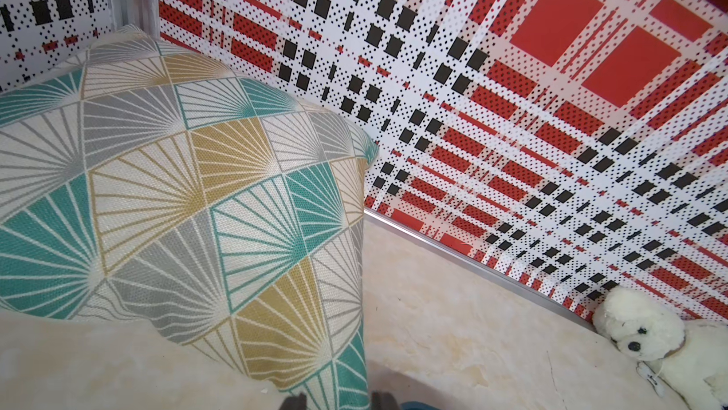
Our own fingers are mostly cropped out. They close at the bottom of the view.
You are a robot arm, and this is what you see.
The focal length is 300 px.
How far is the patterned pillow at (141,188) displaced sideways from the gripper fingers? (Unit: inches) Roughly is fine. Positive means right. -5
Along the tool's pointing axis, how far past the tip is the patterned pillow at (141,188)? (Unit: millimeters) 140
